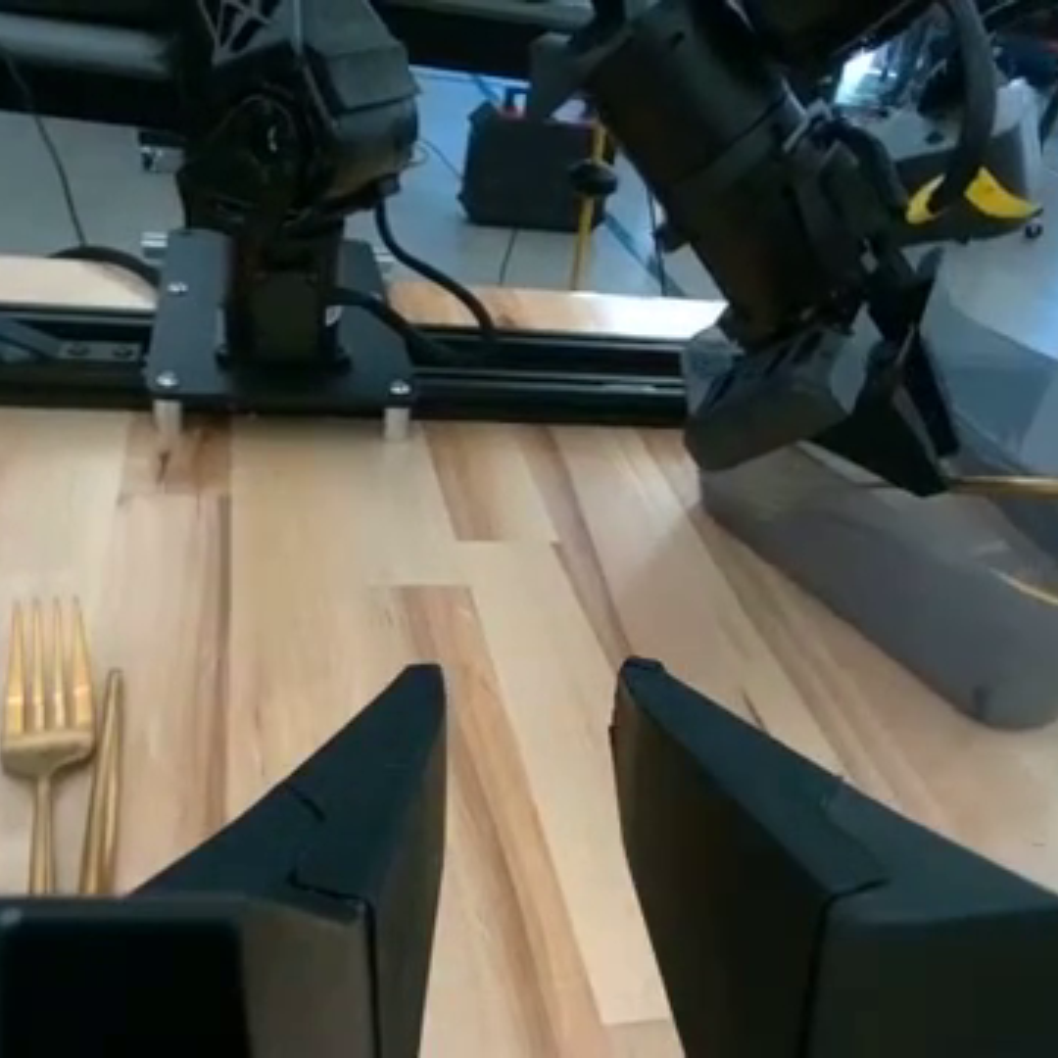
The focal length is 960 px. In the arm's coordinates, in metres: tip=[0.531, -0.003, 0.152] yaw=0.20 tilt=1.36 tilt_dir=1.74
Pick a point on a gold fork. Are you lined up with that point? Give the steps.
Gold fork: pixel (48, 745)
Where the gripper would land if lowered vertically: below the image
Error right in the image: about -0.111 m
Error up in the image: about 0.118 m
Image right, in the arm's axes = (cos(yaw), sin(yaw)) = (cos(0.20), sin(0.20)) = (0.980, 0.199)
Image up, in the arm's axes = (-sin(yaw), cos(yaw)) = (-0.199, 0.980)
Move = error right * image right + error up * image up = -0.111 * (0.980, 0.199) + 0.118 * (-0.199, 0.980) = (-0.132, 0.094) m
Goal = tip + move = (0.531, -0.003) + (-0.132, 0.094) = (0.399, 0.091) m
Length of the move = sqrt((-0.132)^2 + 0.094^2) = 0.162 m
Lined up (within 0.02 m)? 0.162 >= 0.02, so no
